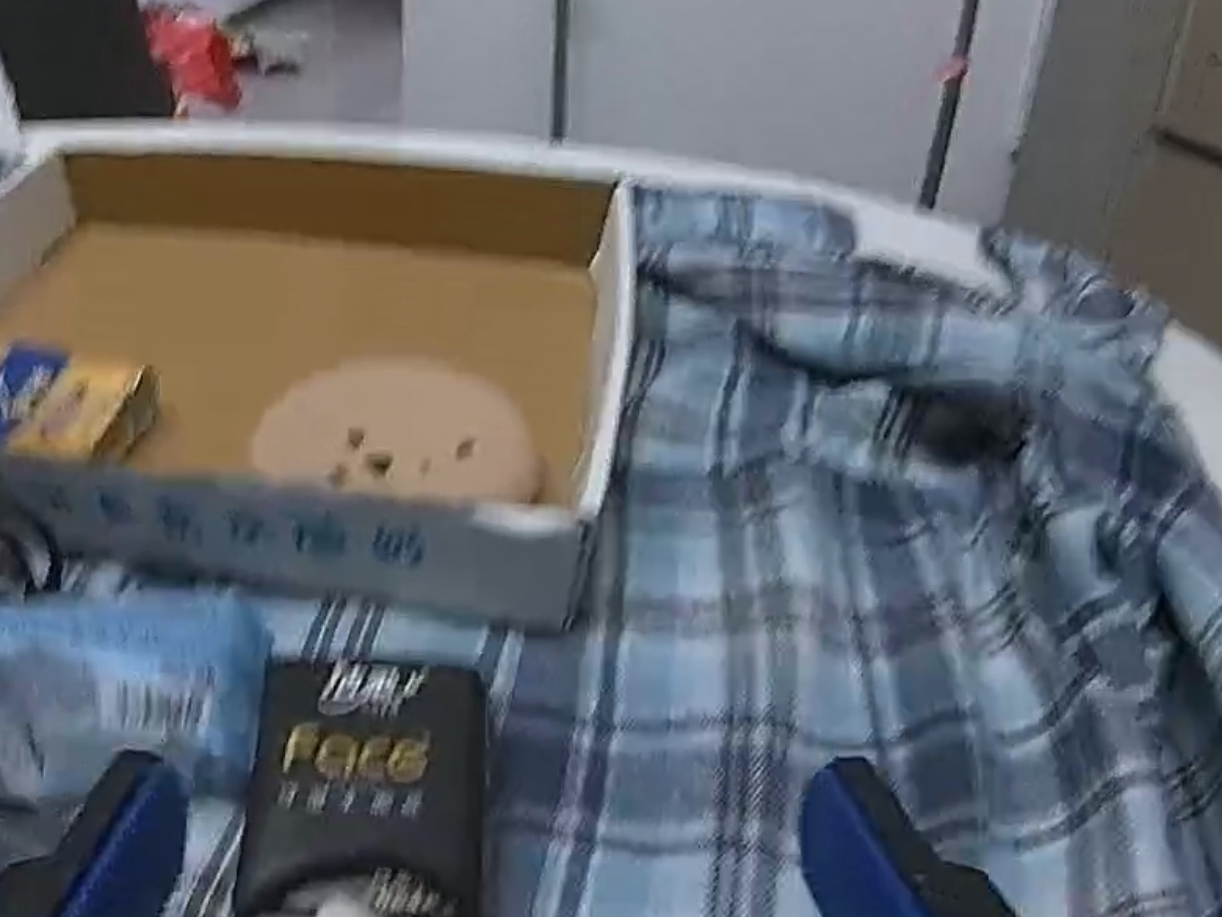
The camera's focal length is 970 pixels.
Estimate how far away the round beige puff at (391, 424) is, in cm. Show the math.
Physical size ≈ 7.8 cm
Endpoints: (260, 415), (532, 435)
Apparent size = sqrt((532 - 260)^2 + (435 - 415)^2) = 273 px
Depth = focal length * physical size / apparent size = 970 * 7.8 / 273 = 27.7 cm
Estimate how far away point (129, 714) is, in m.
0.186
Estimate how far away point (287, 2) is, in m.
3.472
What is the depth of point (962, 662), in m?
0.224
